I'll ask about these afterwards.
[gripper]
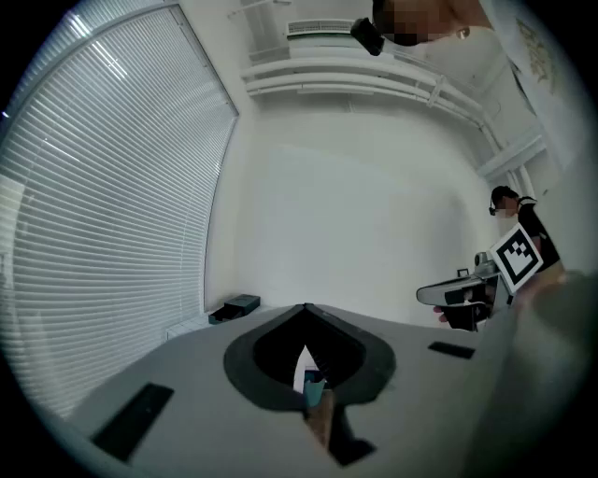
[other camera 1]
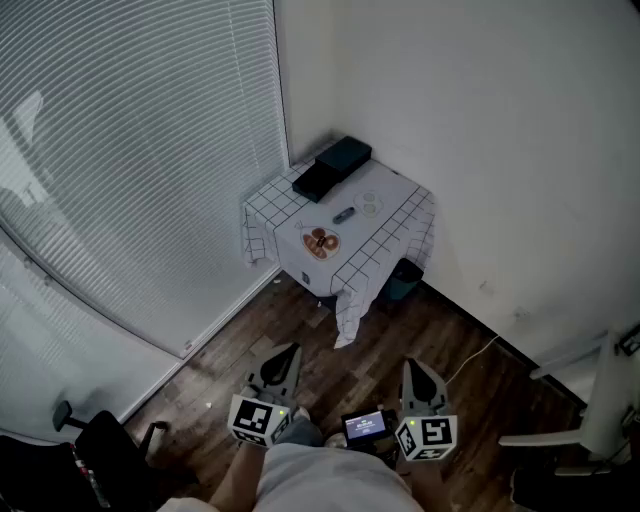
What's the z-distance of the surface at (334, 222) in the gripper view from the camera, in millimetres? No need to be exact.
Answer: around 995 millimeters
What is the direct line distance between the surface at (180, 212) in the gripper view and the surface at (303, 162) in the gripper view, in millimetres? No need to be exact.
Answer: around 961 millimeters
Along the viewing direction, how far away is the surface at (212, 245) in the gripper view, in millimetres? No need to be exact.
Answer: around 816 millimeters
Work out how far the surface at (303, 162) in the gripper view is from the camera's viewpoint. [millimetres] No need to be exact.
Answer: around 1105 millimeters
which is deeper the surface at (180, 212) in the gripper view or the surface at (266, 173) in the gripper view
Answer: the surface at (266, 173) in the gripper view
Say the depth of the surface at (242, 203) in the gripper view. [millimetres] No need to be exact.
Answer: around 1107 millimeters
